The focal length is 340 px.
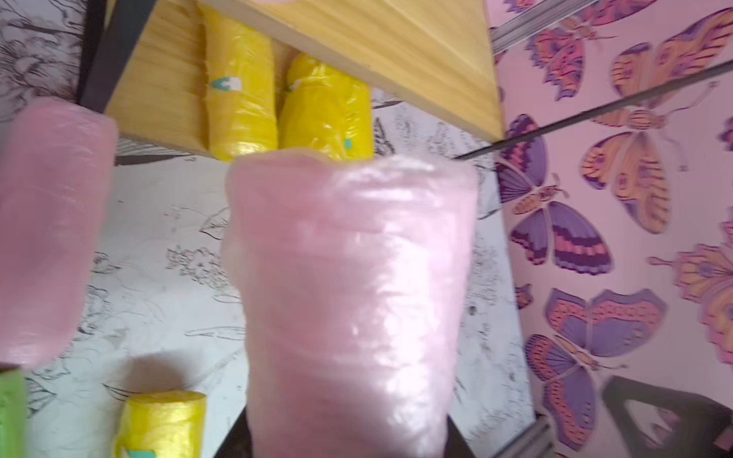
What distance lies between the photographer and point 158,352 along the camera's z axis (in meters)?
0.246

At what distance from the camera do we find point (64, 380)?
207 millimetres

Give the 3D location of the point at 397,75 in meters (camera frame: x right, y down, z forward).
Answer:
(0.018, -0.089, 0.209)

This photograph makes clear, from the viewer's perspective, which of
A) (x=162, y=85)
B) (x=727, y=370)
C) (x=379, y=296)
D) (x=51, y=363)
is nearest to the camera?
(x=379, y=296)

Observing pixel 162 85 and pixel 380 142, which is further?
pixel 380 142

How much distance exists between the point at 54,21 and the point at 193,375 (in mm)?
263

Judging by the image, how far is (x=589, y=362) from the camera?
650 millimetres

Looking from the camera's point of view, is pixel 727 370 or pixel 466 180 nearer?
pixel 466 180

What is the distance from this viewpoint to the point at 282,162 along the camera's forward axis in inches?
2.35

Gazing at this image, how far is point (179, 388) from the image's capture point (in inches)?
9.95

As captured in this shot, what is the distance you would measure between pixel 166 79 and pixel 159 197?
0.091 metres

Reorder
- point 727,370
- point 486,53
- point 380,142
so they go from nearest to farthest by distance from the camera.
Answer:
point 486,53 → point 380,142 → point 727,370

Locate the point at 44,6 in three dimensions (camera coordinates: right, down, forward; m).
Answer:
(-0.229, -0.148, 0.222)

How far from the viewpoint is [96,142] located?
0.653ft

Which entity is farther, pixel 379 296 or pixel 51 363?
pixel 51 363

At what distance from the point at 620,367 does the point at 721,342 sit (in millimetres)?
134

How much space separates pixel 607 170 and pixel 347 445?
2.428 ft

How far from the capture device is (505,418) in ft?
1.922

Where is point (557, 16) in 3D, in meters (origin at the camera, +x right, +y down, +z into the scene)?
(0.383, -0.402, 0.696)

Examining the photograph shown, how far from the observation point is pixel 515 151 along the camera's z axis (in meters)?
0.753

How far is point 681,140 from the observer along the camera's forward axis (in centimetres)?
57.6

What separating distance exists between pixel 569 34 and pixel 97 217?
835mm

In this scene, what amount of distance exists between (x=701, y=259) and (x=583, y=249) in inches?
5.94
